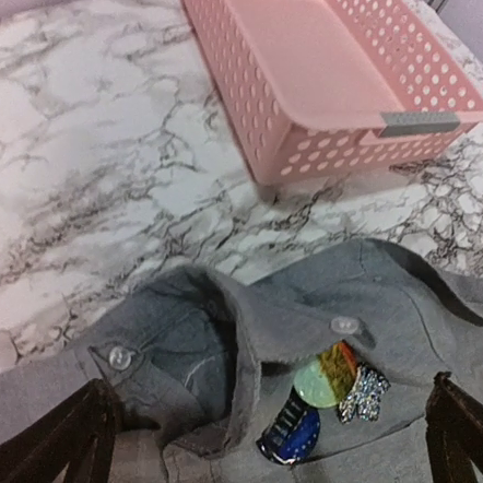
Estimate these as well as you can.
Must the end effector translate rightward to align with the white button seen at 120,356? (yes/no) no
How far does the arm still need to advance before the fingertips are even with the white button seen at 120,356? 0.059 metres from the fingertips.
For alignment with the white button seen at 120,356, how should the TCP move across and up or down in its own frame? It's 0.074 metres left and 0.047 metres down.
